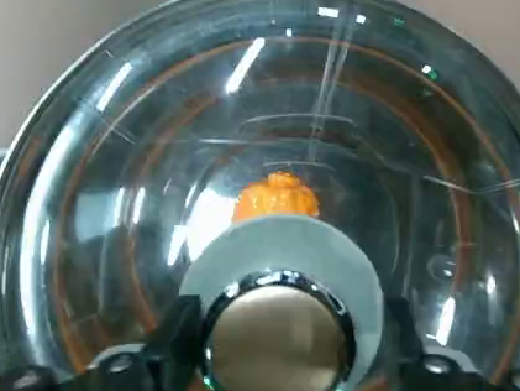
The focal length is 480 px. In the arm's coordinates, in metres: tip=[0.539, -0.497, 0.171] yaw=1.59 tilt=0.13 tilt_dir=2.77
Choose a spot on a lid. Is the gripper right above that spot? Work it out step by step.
Lid: at (326, 84)
Where the gripper would land: (294, 318)
Gap right in the picture ≈ 0.015 m
Gap up in the picture ≈ 0.086 m
Picture right, in the arm's axes = (cos(yaw), sin(yaw)) = (cos(1.59), sin(1.59)) = (-0.019, 1.000)
Picture up, in the arm's axes = (-sin(yaw), cos(yaw)) = (-1.000, -0.019)
Move = gap right · picture right + gap up · picture up = 0.015 · (-0.019, 1.000) + 0.086 · (-1.000, -0.019) = (-0.086, 0.013) m
Target = tip + move = (0.539, -0.497) + (-0.086, 0.013) = (0.453, -0.484) m
Distance to move = √((-0.086)² + 0.013²) = 0.087 m
Lined up (within 0.02 m)? 0.087 ≥ 0.02, so no
